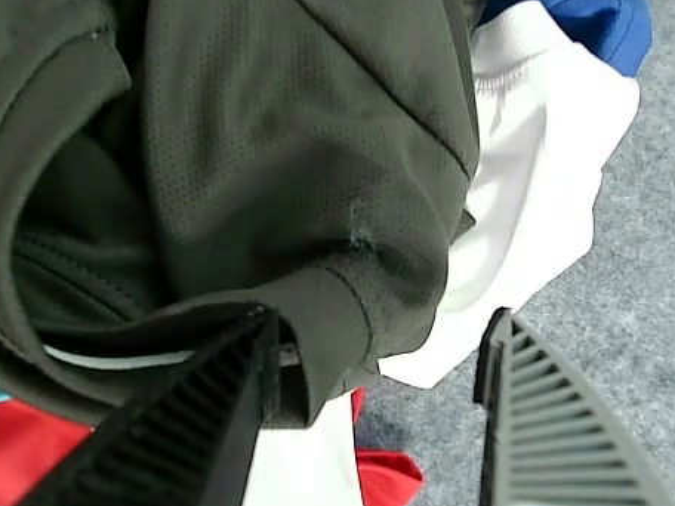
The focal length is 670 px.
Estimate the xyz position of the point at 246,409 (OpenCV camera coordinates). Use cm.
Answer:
(-1.5, 2.6, 11.0)

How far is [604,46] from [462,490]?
0.532 ft

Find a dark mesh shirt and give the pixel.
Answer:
(225, 127)

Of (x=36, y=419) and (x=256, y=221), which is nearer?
(x=256, y=221)

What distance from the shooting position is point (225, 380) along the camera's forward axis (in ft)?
0.359

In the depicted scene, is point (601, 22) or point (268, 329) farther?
point (601, 22)

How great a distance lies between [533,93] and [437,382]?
107 mm

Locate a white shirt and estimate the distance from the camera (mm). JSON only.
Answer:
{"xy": [545, 159], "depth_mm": 208}

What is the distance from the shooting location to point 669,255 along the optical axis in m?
0.248

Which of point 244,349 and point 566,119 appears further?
point 566,119

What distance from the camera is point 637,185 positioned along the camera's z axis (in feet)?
0.810

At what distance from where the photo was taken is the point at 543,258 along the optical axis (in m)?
0.223

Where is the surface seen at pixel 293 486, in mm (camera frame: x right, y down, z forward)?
(-13, 71, 206)

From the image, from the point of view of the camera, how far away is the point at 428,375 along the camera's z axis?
23.6 centimetres

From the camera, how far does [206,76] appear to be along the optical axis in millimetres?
155

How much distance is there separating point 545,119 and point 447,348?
8.2 cm

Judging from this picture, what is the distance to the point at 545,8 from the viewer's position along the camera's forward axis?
221 mm

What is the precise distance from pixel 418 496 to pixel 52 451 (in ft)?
0.413

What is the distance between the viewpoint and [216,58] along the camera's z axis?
15.6 centimetres
